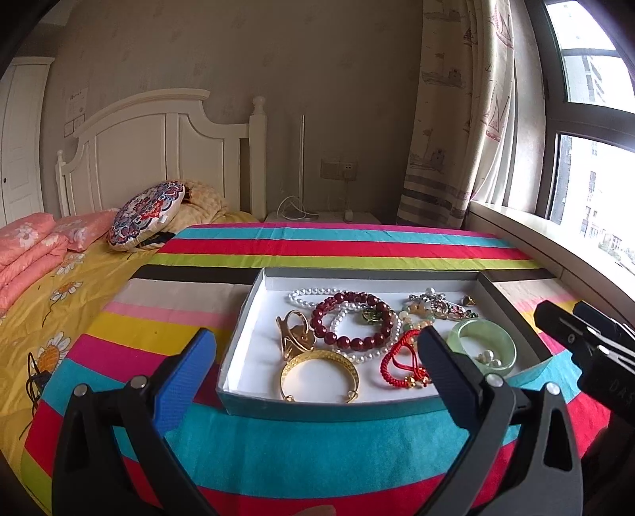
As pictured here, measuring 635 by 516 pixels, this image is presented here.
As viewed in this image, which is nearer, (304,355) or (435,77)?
(304,355)

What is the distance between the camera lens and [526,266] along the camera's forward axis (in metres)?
0.385

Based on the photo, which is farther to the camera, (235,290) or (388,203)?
(388,203)

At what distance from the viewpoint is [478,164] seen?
57.7cm

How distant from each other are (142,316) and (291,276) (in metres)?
0.189

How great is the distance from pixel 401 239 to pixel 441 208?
1.624 feet

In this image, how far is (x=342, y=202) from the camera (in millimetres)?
1171

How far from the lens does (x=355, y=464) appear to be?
0.115 metres

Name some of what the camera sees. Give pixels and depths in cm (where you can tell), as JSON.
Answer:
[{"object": "gold bangle", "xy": [317, 366]}, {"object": "dark red bead bracelet", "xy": [349, 341]}, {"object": "striped cloth", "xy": [317, 453], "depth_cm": 12.4}, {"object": "jade bangle", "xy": [504, 341]}, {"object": "red cord bracelet", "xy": [397, 364]}, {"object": "white floor", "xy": [254, 329], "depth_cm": 22.6}]

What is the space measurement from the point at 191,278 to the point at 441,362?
32.0cm

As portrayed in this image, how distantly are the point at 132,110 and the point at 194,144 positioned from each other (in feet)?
1.549

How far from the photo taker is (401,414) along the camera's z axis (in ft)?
0.467

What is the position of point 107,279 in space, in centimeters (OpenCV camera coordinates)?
(-65.9, 5.6, 56.2)

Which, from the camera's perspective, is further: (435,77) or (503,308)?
(435,77)

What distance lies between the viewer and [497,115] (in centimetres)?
51.2

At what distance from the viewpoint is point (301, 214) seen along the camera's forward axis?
108.2cm

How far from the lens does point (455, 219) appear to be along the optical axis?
2.255 feet

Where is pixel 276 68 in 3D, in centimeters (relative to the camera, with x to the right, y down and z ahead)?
(-18.7, -89.4, 86.5)
